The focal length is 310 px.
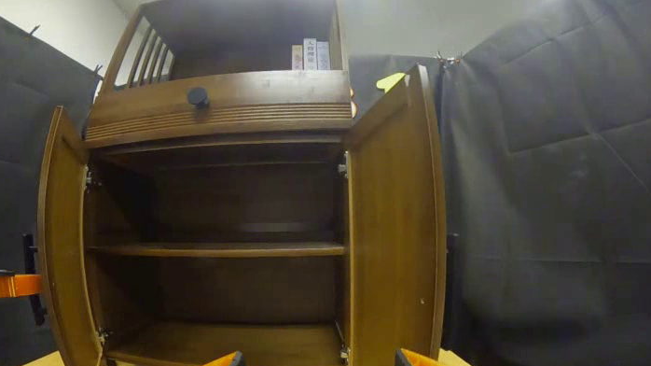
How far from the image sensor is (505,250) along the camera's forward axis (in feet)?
2.66

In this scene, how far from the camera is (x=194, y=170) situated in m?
0.82

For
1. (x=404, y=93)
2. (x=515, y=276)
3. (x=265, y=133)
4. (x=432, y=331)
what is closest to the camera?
(x=432, y=331)

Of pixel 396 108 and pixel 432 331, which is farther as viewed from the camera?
pixel 396 108

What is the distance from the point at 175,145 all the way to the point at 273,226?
1.299ft

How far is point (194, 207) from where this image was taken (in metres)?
0.80

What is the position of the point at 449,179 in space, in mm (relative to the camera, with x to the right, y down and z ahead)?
(508, -27, 1163)

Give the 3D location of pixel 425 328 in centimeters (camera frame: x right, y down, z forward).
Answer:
(9.8, 15.3, 24.2)

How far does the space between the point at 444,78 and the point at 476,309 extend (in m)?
1.18

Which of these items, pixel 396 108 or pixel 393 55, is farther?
pixel 393 55

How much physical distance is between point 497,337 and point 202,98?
110.8cm

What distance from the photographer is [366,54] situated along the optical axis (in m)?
1.43

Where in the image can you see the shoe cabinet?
(226, 233)

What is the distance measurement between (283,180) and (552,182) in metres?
0.80

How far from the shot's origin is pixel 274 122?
1.744 ft

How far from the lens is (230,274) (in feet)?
2.70

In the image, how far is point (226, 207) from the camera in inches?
31.90

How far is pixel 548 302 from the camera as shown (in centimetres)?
60.9
